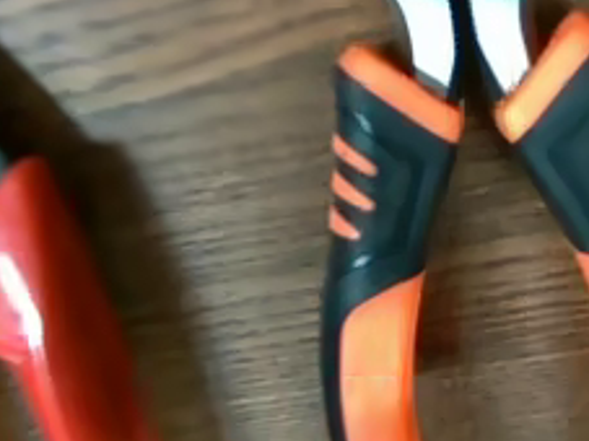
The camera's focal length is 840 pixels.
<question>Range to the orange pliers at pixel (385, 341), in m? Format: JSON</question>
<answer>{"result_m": 0.108}</answer>
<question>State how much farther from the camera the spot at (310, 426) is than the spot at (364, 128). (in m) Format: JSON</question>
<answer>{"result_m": 0.029}</answer>
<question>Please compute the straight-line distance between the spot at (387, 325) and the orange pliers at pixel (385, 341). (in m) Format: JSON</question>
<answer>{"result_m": 0.002}</answer>
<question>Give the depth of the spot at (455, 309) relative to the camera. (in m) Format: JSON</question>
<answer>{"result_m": 0.122}</answer>
